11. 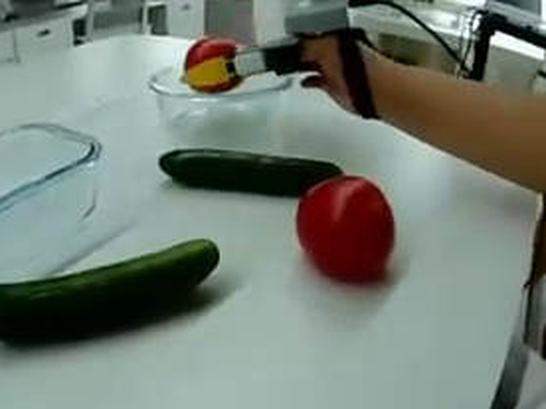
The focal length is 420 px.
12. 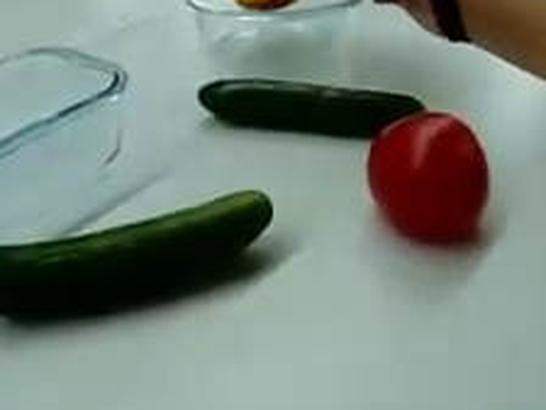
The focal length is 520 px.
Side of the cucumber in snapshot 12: left.
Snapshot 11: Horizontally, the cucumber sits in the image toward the left.
